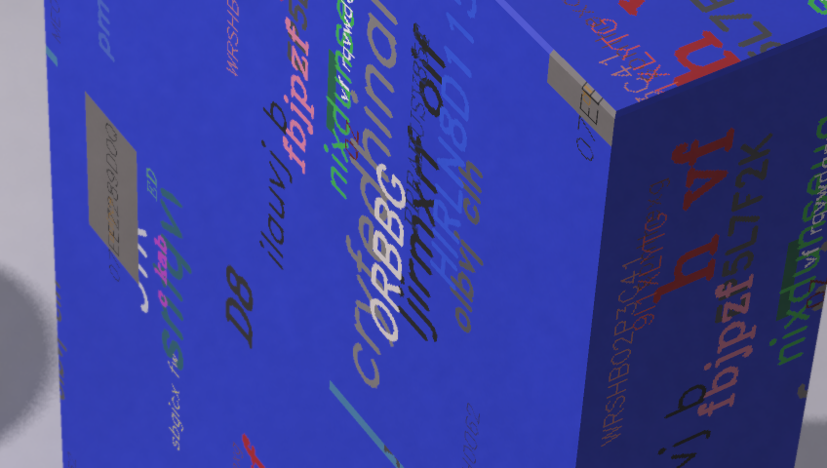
the spot at pixel 768,213 z distance from camera	60.2 centimeters
the spot at pixel 806,421 range from camera	91.0 centimeters
nearer to lens (the spot at pixel 246,400 / the spot at pixel 538,137)	the spot at pixel 538,137
Euclidean the spot at pixel 246,400–the spot at pixel 806,421	21.7 centimeters
the spot at pixel 167,352 camera depth	78.0 centimeters
distance from camera to the spot at pixel 402,349	66.5 centimeters
depth reading for the spot at pixel 217,1	68.4 centimeters
